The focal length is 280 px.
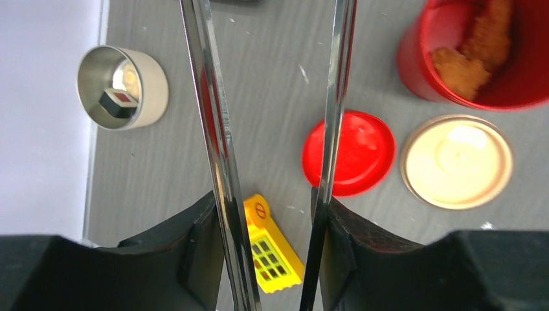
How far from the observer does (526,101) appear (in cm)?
18.6

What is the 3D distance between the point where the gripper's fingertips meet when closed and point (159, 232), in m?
0.073

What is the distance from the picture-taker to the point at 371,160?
13.69 inches

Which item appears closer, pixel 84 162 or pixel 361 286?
pixel 361 286

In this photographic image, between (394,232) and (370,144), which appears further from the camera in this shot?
(394,232)

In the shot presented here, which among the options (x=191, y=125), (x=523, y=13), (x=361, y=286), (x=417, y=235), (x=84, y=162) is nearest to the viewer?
(x=361, y=286)

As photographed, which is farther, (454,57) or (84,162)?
(84,162)

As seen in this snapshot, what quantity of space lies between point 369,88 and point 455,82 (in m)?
0.097

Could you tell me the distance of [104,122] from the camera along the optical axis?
409 millimetres

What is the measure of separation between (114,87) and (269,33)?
0.860ft

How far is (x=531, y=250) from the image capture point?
0.033 meters

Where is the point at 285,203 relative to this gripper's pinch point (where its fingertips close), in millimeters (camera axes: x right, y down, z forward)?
(19, 50, 262)

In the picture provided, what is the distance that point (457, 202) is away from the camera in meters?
0.333

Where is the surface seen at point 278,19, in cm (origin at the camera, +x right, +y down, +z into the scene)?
(0.5, -17.8, 36.0)

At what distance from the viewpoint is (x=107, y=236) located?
543 millimetres

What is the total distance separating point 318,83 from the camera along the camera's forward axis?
36.1cm

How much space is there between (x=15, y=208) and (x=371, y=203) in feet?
1.790

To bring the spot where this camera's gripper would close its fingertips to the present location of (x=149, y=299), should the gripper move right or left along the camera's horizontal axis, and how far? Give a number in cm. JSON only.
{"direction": "left", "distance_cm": 2.4}

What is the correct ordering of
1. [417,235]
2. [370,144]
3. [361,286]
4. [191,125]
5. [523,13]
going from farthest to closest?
1. [191,125]
2. [417,235]
3. [370,144]
4. [523,13]
5. [361,286]

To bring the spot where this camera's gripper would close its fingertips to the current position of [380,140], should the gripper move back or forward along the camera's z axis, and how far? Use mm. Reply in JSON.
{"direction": "forward", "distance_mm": 181}

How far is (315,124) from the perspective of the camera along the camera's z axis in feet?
1.225

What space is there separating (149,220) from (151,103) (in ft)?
0.730

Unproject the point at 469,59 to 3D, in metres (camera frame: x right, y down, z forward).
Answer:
(0.193, -0.097, 0.274)

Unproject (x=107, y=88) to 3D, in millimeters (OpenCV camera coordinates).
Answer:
(-261, -107, 433)

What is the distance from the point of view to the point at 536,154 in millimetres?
306

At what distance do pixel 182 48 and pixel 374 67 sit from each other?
0.270 metres

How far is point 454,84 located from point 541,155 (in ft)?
0.476
